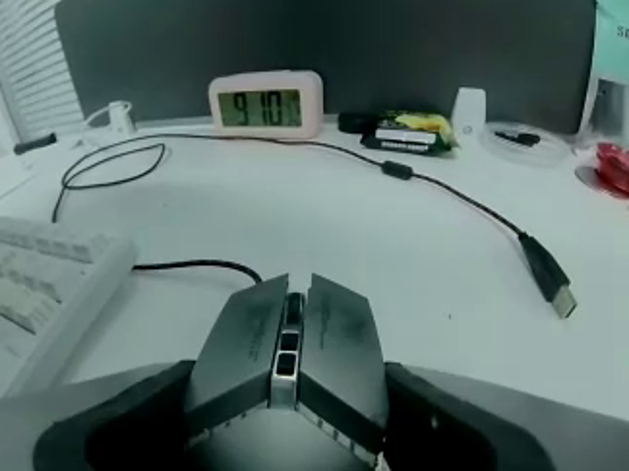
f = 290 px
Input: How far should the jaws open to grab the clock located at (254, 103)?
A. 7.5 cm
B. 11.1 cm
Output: A
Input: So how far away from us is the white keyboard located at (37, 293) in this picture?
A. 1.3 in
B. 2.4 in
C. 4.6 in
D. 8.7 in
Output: C
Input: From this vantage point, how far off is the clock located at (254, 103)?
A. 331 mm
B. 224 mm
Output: A
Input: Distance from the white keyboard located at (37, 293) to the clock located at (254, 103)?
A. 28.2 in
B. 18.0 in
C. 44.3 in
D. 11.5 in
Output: D
